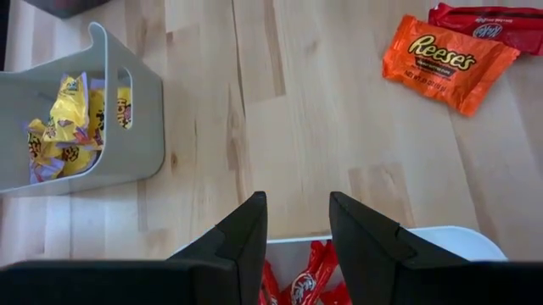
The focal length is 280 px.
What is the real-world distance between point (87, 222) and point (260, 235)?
0.30 m

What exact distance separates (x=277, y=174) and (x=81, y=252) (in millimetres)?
239

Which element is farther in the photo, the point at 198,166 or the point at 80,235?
the point at 80,235

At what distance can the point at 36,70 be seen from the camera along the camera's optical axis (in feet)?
0.95

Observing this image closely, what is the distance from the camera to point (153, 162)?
0.27 meters

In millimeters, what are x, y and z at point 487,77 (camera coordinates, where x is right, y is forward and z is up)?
(159, 203, 58)

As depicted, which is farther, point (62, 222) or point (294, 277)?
point (62, 222)

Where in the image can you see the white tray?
[441, 241]

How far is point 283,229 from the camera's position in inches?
9.54

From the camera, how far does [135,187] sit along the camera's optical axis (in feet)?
0.96

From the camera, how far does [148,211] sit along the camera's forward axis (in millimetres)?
284

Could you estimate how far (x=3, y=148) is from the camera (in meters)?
0.30

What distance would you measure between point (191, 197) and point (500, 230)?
10.17 inches

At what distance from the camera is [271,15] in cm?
28.2

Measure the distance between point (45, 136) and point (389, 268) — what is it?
35.2 centimetres

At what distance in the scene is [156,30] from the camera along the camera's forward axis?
323 millimetres

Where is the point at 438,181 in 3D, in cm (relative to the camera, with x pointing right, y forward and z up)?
(12.9, 21.5, -2.1)

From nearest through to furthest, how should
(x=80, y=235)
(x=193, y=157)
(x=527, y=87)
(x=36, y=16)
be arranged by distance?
(x=527, y=87) < (x=193, y=157) < (x=80, y=235) < (x=36, y=16)
